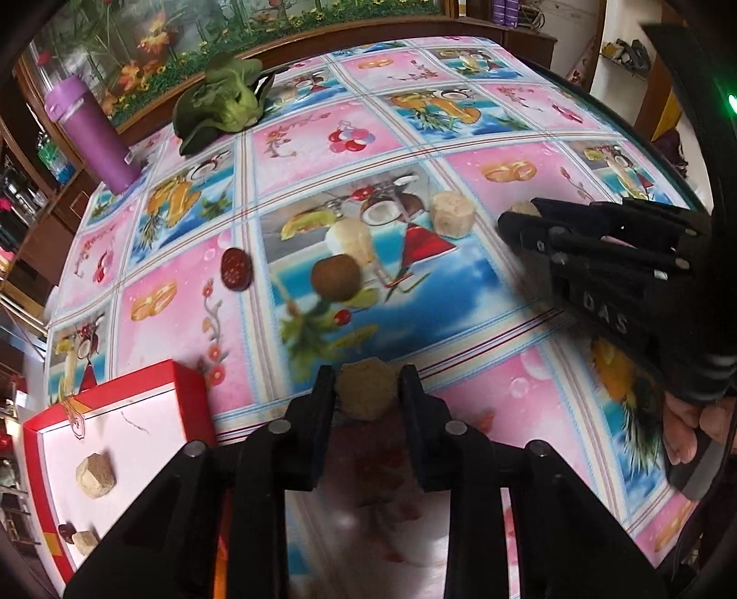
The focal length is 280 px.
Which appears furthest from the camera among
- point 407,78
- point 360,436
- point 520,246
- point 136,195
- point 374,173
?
point 407,78

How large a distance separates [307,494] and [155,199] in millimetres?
312

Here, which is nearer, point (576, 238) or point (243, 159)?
point (576, 238)

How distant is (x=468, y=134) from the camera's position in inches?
8.04

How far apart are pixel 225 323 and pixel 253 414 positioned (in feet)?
0.185

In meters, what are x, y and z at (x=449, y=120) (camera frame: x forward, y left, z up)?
(0.217, -0.078, 0.171)

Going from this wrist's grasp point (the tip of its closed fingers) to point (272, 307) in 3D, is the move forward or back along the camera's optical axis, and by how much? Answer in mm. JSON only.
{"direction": "forward", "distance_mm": 21}

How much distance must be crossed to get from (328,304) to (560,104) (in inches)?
15.61

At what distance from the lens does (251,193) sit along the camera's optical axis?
7.85 inches

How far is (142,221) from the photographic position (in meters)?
0.218

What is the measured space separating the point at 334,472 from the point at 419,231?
0.137m

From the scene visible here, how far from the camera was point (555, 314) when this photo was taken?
129mm

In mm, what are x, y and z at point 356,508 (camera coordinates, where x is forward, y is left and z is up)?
(101, 4, -91)

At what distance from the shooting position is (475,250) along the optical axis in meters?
0.152

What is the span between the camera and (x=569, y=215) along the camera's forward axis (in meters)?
0.124

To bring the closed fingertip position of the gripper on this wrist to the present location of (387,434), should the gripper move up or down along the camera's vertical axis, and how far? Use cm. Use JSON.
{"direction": "down", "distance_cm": 2.3}

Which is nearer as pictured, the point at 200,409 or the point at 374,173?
the point at 200,409

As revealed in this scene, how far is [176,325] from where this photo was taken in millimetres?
156

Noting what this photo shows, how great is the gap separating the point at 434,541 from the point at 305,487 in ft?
0.247

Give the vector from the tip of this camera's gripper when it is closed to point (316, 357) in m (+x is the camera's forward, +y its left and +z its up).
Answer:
(0.006, 0.024, 0.008)

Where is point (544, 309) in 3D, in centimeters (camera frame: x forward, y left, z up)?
(13.1, -9.7, -0.3)

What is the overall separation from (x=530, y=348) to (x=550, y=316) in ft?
0.077

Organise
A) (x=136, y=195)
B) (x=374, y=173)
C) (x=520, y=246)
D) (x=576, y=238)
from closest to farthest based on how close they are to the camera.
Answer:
(x=576, y=238) < (x=520, y=246) < (x=374, y=173) < (x=136, y=195)

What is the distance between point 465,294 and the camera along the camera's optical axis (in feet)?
0.462

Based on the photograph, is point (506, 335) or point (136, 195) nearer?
point (506, 335)

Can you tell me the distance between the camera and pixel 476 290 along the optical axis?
141mm

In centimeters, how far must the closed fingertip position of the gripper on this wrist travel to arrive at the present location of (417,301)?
4.6
